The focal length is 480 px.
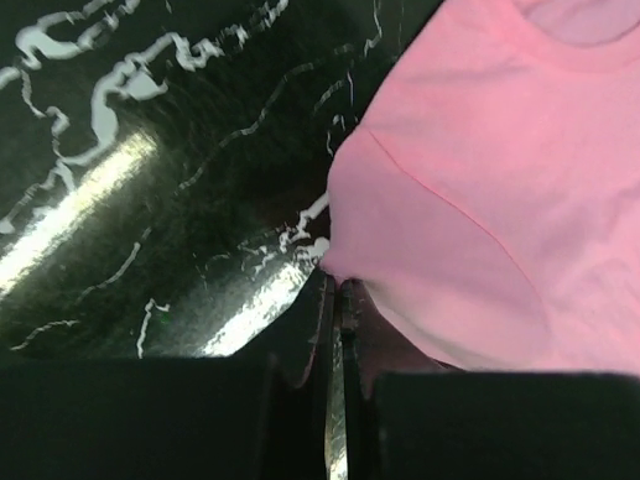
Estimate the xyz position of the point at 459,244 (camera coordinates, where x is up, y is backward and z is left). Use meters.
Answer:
(-0.003, -0.282, -0.083)

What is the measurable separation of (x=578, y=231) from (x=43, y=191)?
0.32 metres

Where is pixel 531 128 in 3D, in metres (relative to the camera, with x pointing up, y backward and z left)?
(0.073, -0.303, -0.137)

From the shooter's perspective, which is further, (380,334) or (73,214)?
(73,214)

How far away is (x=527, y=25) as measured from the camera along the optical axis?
11.45 inches

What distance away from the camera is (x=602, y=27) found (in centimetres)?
30.2

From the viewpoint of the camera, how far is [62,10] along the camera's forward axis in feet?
0.79

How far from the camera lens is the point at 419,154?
0.28 m

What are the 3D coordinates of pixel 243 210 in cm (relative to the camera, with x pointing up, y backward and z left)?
(1.6, -27.3, 4.3)

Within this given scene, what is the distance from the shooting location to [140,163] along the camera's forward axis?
0.844 ft

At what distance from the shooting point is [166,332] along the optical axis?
0.886ft

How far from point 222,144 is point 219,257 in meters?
0.06

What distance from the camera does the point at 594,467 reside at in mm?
30

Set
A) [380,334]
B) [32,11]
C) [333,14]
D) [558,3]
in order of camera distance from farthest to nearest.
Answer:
[558,3] > [333,14] > [32,11] > [380,334]

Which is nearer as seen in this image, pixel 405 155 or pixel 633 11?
pixel 405 155

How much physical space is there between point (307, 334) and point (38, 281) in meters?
0.21

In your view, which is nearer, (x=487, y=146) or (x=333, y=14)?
(x=333, y=14)

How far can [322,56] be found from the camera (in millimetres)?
274

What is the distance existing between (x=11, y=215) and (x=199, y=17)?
13.9 cm

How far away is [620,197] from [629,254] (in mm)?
42

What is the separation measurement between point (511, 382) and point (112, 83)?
0.26 m

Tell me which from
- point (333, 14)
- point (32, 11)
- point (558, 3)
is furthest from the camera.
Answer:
point (558, 3)

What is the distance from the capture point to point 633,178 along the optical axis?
324 mm
